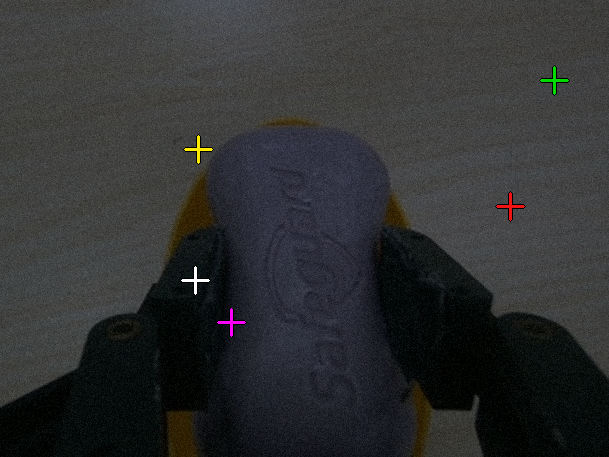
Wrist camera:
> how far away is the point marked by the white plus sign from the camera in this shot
I'd estimate 7.4 centimeters.
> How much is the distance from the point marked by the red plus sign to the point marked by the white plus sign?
Around 16.7 centimeters.
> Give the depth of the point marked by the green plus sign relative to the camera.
22.1 centimeters from the camera.
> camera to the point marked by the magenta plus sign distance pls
8.5 centimeters, roughly.
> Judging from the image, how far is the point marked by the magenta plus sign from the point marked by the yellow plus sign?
Approximately 12.6 centimeters.
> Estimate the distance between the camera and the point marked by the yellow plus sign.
That's 19.2 centimeters.
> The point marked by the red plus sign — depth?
Close to 19.5 centimeters.
